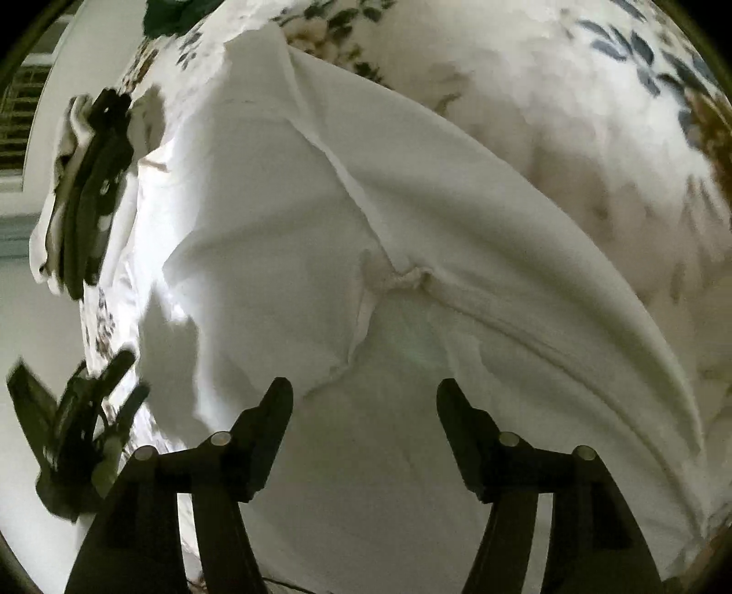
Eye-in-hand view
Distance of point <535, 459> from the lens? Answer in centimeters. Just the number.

6.1

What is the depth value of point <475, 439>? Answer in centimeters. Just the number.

7.5

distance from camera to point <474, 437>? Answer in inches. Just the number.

3.0

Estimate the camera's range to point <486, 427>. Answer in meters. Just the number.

0.078

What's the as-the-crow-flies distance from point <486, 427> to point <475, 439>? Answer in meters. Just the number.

0.006

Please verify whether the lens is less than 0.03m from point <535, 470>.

No

